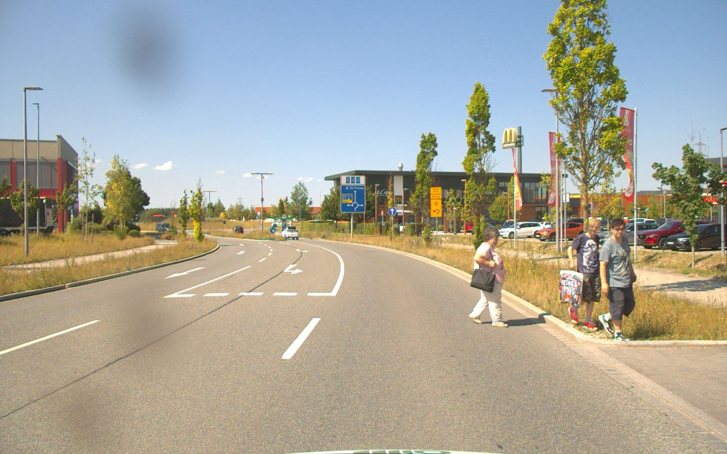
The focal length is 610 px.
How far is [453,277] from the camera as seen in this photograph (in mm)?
18048

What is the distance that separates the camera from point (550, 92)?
1273cm

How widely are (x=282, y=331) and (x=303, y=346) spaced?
3.68 feet

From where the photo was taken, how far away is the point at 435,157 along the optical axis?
34465 mm

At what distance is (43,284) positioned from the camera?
15545 mm

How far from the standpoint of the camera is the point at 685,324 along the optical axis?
853 cm

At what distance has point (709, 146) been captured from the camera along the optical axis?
79.1 ft

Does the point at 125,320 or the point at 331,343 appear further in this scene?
the point at 125,320

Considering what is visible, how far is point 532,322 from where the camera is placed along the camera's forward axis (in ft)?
32.6

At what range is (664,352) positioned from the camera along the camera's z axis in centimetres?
729

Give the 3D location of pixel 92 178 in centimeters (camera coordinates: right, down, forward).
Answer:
(-1797, -277, 3966)

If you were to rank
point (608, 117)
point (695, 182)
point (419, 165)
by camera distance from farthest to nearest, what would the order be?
point (419, 165), point (695, 182), point (608, 117)

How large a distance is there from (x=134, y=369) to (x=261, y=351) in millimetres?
1519

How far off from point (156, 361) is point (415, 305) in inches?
229

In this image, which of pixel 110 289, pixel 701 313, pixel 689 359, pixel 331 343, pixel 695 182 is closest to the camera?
pixel 689 359

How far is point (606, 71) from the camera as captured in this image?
12.3m

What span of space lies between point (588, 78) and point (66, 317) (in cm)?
1064

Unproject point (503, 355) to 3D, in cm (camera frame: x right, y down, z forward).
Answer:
(159, 150, 726)

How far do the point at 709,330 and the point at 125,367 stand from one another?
7.37m

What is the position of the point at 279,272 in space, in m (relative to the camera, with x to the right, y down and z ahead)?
(-2.90, 1.50, 19.73)

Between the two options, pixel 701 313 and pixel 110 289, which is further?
pixel 110 289

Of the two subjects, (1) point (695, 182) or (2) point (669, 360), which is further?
(1) point (695, 182)

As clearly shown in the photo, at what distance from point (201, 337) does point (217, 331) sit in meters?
0.49
